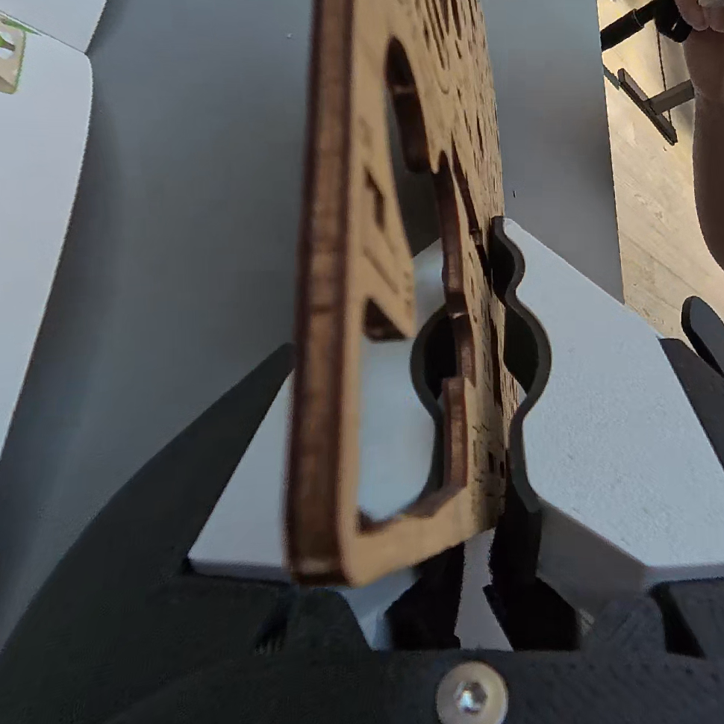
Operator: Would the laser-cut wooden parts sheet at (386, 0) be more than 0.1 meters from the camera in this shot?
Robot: no
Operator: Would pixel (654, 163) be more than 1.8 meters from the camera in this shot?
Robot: yes
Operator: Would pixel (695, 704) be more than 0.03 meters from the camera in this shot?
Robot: yes
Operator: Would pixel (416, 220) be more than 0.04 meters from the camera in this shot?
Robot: yes
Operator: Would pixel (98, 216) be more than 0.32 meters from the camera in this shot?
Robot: no
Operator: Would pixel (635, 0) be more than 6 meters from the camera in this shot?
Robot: no
